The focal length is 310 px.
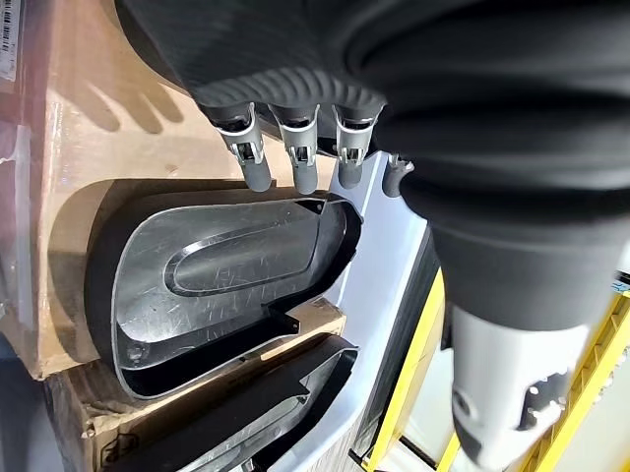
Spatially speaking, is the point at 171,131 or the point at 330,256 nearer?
the point at 171,131

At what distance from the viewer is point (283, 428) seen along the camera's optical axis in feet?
1.109

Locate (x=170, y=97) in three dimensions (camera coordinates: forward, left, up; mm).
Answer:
(217, 106, 109)

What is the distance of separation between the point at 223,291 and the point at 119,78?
18.9 cm

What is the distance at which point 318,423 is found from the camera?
39.3 centimetres

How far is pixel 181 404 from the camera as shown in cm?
27.5

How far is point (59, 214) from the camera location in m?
0.192

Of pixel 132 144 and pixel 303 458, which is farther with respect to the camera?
pixel 303 458

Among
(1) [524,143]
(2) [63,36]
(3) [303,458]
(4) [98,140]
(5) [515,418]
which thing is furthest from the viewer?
(3) [303,458]

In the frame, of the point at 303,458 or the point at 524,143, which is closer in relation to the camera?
the point at 524,143

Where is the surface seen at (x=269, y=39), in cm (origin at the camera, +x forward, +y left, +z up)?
(6.7, 1.1, 4.6)

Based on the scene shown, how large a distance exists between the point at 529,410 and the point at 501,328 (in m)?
0.021

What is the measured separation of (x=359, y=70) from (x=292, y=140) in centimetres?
10.2

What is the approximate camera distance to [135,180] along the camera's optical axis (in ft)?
0.714

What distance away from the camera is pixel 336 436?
0.398m

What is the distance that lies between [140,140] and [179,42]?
16.7 cm

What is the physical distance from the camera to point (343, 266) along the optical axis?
1.391 ft

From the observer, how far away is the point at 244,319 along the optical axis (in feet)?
1.108

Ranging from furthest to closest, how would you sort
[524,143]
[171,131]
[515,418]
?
[171,131], [515,418], [524,143]

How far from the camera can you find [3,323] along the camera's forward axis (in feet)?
0.724

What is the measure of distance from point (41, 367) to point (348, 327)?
35.0 cm

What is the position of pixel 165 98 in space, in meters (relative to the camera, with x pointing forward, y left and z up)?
(0.215, 0.108, 0.108)
